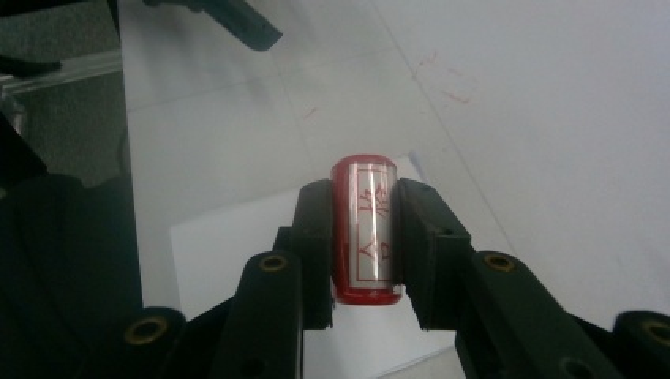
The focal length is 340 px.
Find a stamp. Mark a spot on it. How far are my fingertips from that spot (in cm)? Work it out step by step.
Where the fingertips would meet: pixel (361, 215), depth ~ 11.2 cm
Stamp: pixel (364, 229), depth ~ 9.6 cm
Ahead = object depth - fingertip depth = 9.6 - 11.2 = -1.6 cm
Right of the fingertips ~ 0.0 cm
Down from the fingertips ~ 0.3 cm
Distance = sqrt(ahead**2 + right**2 + down**2) = sqrt((-1.6)**2 + 0.0**2 + 0.3**2) = 1.6 cm
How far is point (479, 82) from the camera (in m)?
0.244
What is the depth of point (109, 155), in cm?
96.6
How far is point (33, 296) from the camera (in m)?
0.261
